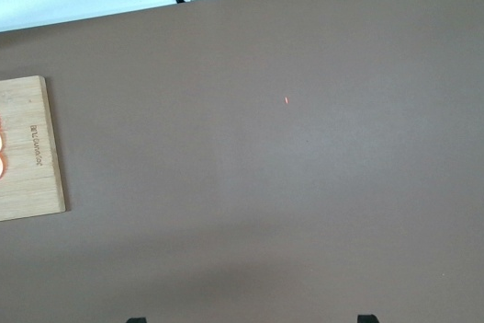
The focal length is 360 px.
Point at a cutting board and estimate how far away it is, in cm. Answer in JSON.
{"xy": [20, 173], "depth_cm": 60.8}
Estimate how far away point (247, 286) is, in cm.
62.7
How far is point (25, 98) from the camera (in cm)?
60.4
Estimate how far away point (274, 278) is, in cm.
62.6
